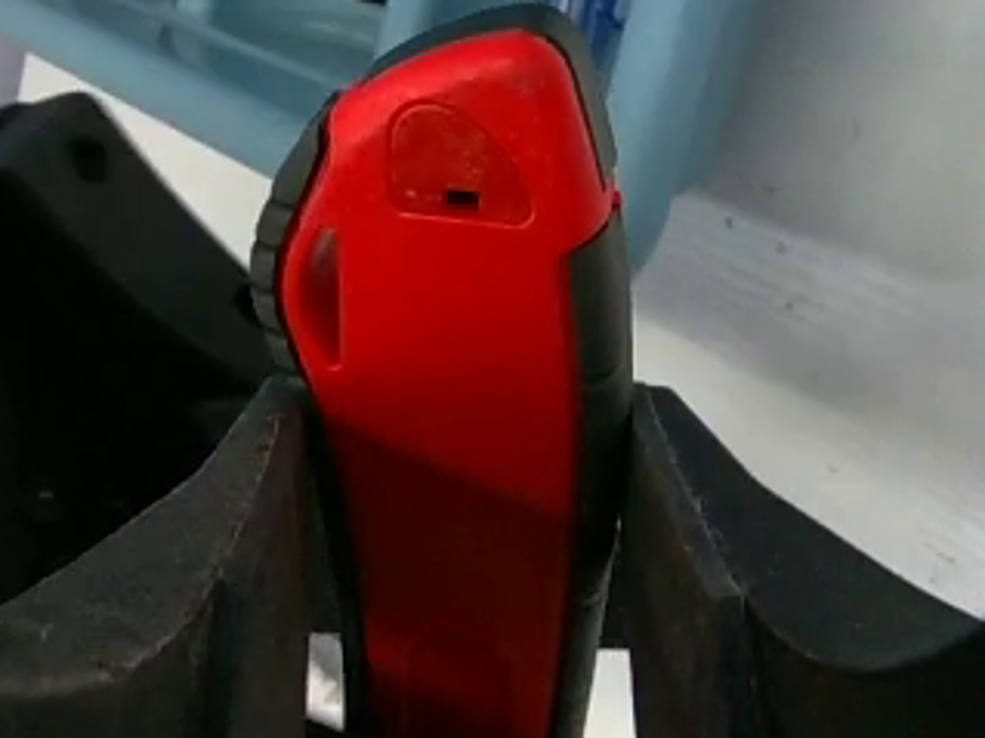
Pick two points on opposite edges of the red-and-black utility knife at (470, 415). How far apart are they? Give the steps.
Real span: about 3.4 cm
Edge pixels: (325, 434), (631, 395)
Span in the image = sqrt((631 - 325)^2 + (434 - 395)^2) = 308 px
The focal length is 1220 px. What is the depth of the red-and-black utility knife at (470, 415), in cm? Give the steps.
Distance = focal length * real span / span in the image = 1220 * 3.4 / 308 = 13.5 cm
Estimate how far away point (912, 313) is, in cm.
30.0
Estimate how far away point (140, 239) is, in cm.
17.5
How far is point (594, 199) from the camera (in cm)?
12.1
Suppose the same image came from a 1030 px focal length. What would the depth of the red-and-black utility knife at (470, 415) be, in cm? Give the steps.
Distance = focal length * real span / span in the image = 1030 * 3.4 / 308 = 11.4 cm
